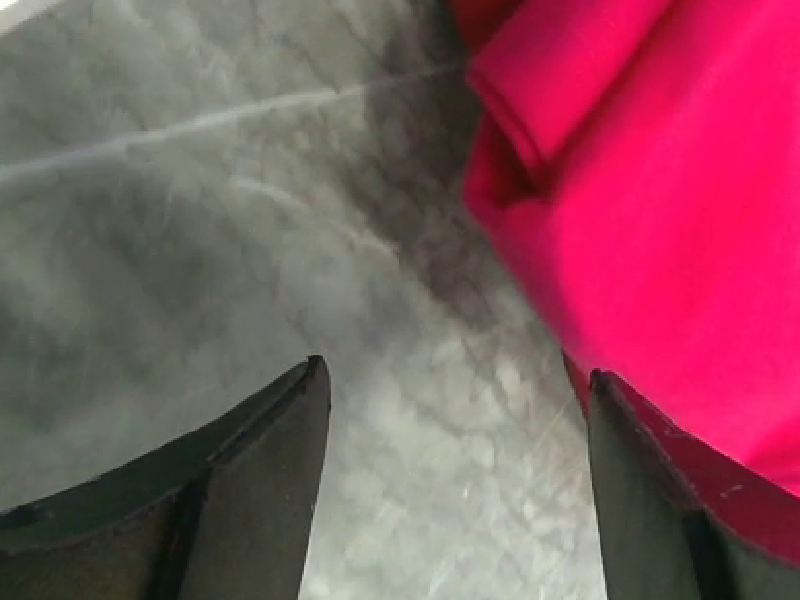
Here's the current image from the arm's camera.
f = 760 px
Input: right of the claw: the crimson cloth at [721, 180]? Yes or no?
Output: yes
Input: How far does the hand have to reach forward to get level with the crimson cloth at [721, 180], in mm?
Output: 55 mm
